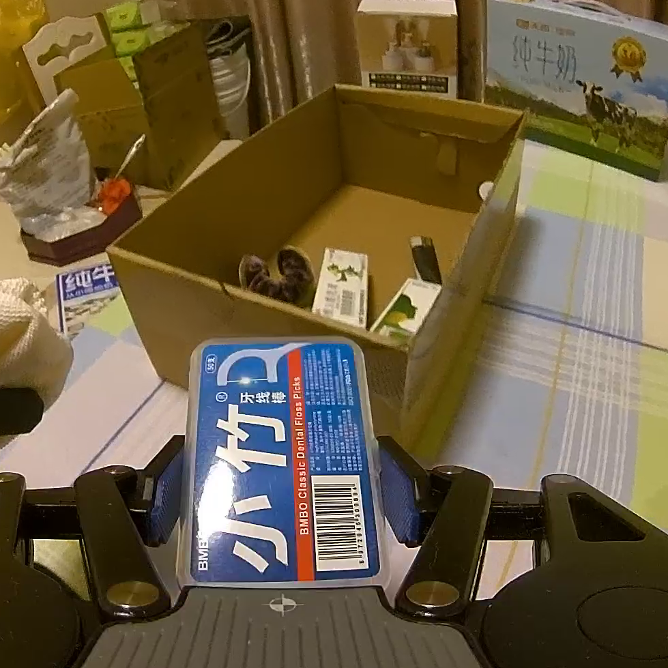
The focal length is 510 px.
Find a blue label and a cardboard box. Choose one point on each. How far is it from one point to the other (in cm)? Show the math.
Blue label: at (281, 467), depth ≈ 12.1 cm
Cardboard box: at (591, 72), depth ≈ 50.9 cm
Difference in the image plane ≈ 53.8 cm
Depth difference = 50.9 − 12.1 = 38.8 cm
Total distance = √(difference in the image plane² + depth difference²) = √(53.8² + 38.8²) = 66.3 cm
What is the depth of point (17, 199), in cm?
106.3
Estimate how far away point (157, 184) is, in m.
1.284
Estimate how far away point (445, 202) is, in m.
0.531
